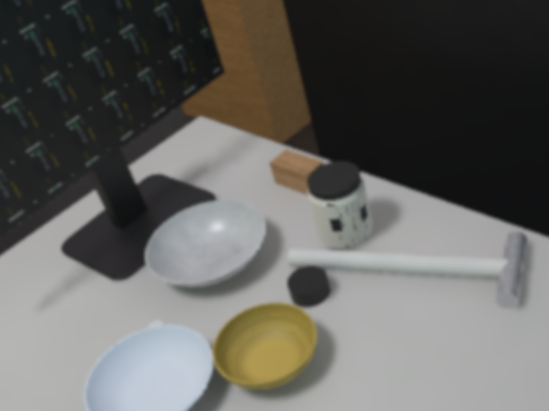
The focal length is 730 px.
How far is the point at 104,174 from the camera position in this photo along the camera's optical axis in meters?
1.106

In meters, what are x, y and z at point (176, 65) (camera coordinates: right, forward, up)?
(-0.149, 1.142, 0.212)

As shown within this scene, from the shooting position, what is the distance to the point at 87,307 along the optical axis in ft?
3.428

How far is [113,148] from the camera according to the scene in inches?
43.08

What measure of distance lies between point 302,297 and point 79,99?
41.4 centimetres

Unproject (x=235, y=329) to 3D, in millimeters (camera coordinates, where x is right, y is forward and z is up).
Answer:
(-48, 904, -154)

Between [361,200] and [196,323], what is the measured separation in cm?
27.5

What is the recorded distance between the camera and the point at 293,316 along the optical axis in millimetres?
897

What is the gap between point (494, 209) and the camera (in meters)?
1.386

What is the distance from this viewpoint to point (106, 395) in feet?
2.893

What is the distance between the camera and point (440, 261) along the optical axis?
912 millimetres

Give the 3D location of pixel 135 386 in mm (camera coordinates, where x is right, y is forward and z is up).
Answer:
(-173, 896, -225)

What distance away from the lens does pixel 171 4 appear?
3.632 ft

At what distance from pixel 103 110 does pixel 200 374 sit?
417 mm

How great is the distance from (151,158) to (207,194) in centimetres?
19.8

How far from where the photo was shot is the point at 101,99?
1057mm
